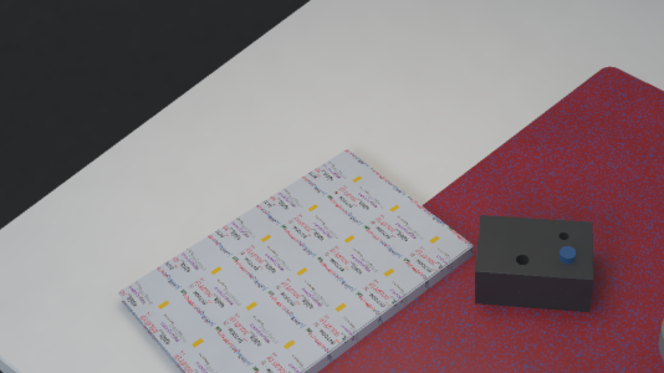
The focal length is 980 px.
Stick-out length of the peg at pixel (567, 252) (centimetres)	0.7 cm
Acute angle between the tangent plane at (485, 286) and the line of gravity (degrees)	0°
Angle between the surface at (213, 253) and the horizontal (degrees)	0°
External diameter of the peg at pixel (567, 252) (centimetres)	1.3 cm
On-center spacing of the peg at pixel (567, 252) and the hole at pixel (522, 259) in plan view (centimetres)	3.5 cm
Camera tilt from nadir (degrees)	45°
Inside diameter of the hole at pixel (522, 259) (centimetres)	1.1 cm
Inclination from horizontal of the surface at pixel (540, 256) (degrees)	0°
